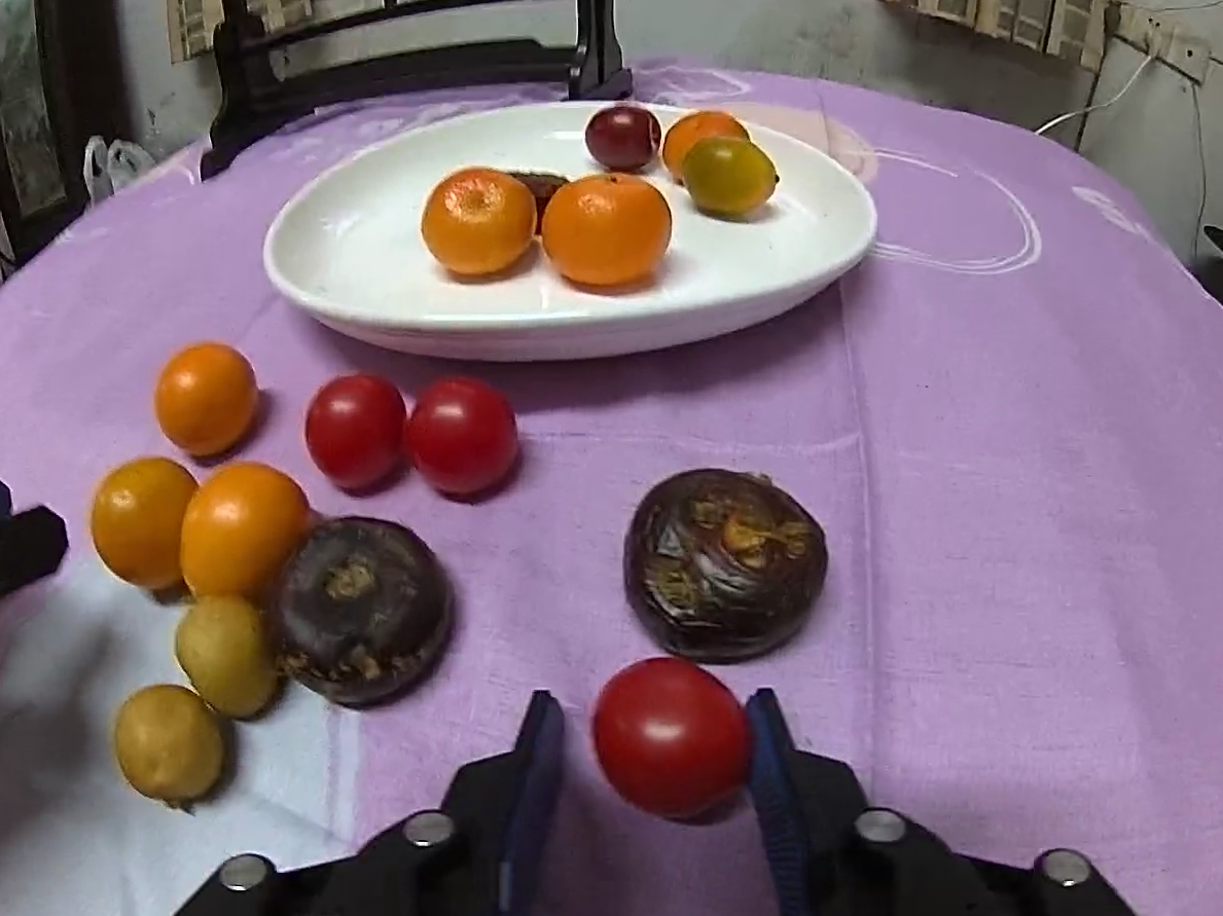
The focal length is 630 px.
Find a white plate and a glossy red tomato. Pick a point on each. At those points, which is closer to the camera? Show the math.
White plate: pixel (355, 247), depth ≈ 23.8 cm
Glossy red tomato: pixel (672, 736), depth ≈ 10.5 cm
Compare the depths: 10.5 < 23.8
Closer to the camera: glossy red tomato
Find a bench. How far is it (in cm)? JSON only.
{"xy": [1076, 516], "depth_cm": 15.9}
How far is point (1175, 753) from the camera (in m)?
0.11
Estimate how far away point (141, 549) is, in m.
0.12
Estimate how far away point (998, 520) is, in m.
0.16
